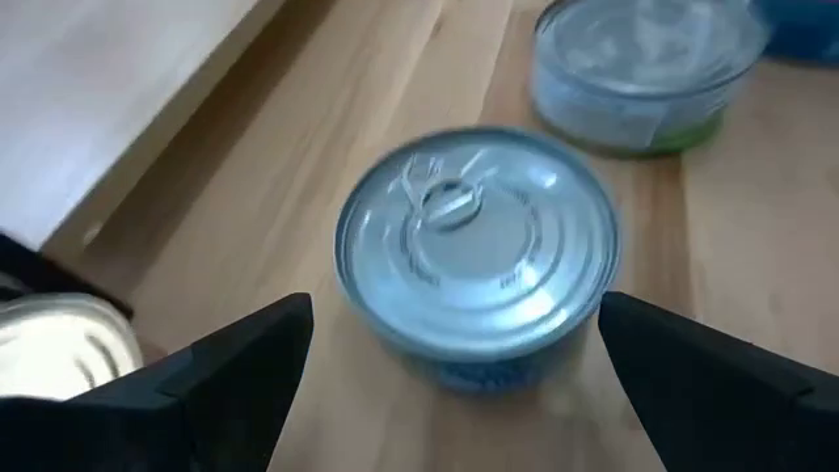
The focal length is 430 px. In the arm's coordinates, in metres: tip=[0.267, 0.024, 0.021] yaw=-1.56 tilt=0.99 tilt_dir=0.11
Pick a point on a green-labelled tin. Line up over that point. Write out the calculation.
Green-labelled tin: pixel (643, 66)
Spot straight below the gripper: (463, 324)
Gap right in the picture ≈ 0.076 m
Gap up in the picture ≈ 0.102 m
Picture right, in the arm's axes = (cos(yaw), sin(yaw)) = (cos(-1.56), sin(-1.56)) = (0.011, -1.000)
Picture up, in the arm's axes = (-sin(yaw), cos(yaw)) = (1.000, 0.011)
Move = gap right × picture right + gap up × picture up = 0.076 × (0.011, -1.000) + 0.102 × (1.000, 0.011) = (0.103, -0.075) m
Target = tip + move = (0.267, 0.024) + (0.103, -0.075) = (0.370, -0.051) m
Length of the move = √(0.103² + (-0.075)²) = 0.127 m
Lined up before moving (within 0.02 m)? 0.127 ≥ 0.02, so no
